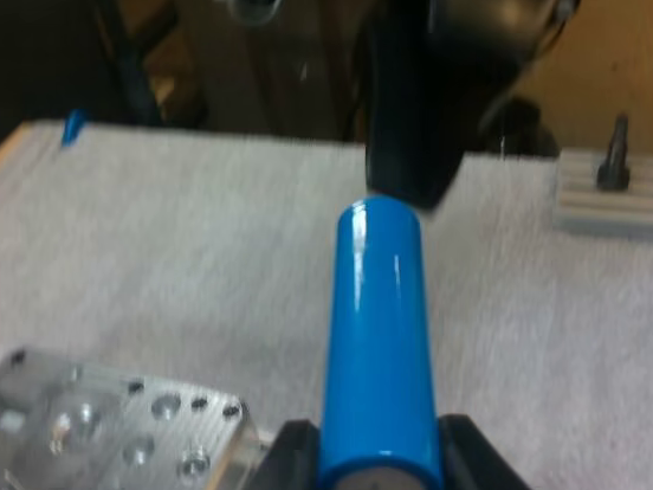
Input: Where along the depth axis is the spot at (563, 483), counting from the camera?
Output: roughly 40.8 cm
Input: How much distance separates the camera from the spot at (107, 301)?
Output: roughly 57.5 cm
Input: distance from the blue cylinder located at (379, 349) to the spot at (107, 301)?
Output: roughly 51.8 cm
Input: Give the depth of the blue cylinder located at (379, 349) relative to the camera.
Output: roughly 9.0 cm
Input: distance from camera to the spot at (567, 282)?
Output: roughly 51.9 cm
